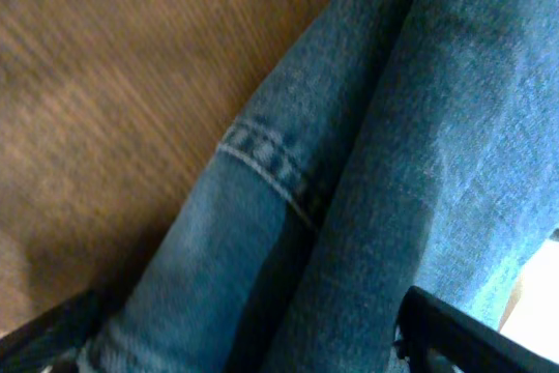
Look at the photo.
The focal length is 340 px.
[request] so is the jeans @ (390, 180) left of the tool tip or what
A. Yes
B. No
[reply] B. No
